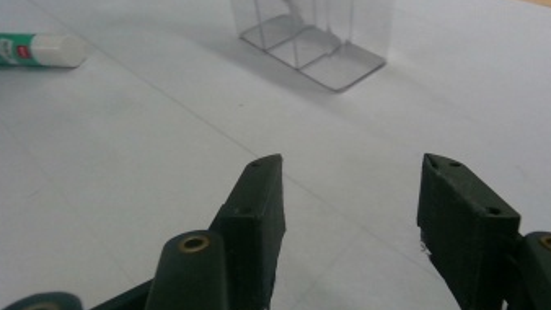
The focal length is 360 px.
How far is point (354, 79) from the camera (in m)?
0.262
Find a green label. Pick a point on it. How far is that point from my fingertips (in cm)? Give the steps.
Where the fingertips would meet: pixel (348, 183), depth ≈ 11.2 cm
Green label: pixel (0, 48), depth ≈ 28.1 cm
Forward = object depth - fingertip depth = 28.1 - 11.2 = 16.9 cm
Right of the fingertips ≈ -26.3 cm
Down from the fingertips ≈ -9.8 cm
Distance = √(forward² + right² + down²) = √(16.9² + (-26.3)² + (-9.8)²) = 32.8 cm
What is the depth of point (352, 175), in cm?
20.2
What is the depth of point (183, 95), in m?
0.260
